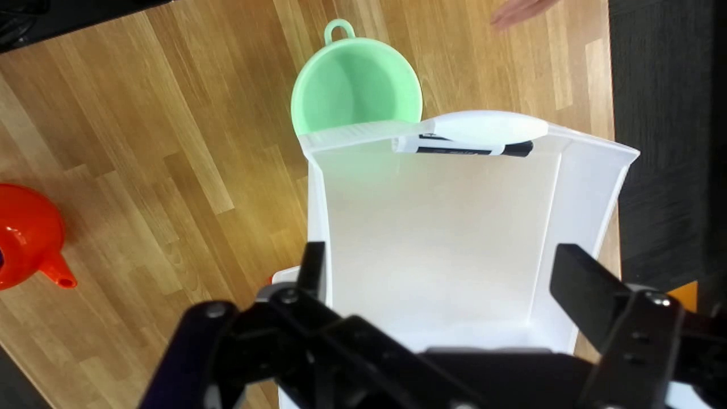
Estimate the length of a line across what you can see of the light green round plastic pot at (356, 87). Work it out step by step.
Real size ≈ 13.0 cm
Edges: (296, 79), (411, 66)
Size in pixels = sqrt((411 - 296)^2 + (79 - 66)^2) = 116 px
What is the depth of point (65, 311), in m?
0.545
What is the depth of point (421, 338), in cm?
41.0
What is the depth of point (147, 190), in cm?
51.4
